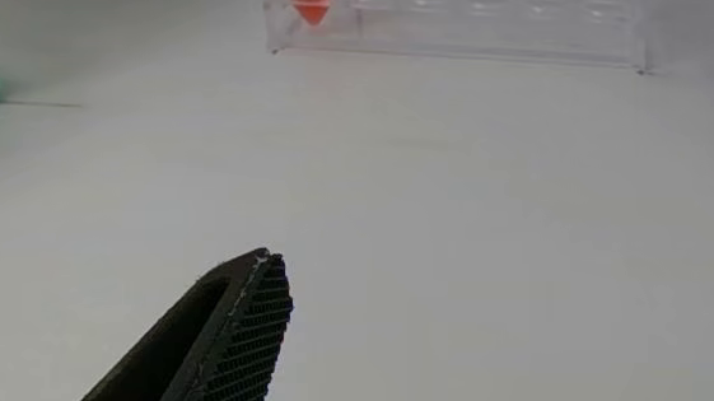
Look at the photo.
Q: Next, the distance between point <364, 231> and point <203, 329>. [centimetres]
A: 26.7
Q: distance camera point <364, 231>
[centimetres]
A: 37.8
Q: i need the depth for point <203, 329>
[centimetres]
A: 11.2
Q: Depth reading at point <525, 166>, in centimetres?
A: 41.7
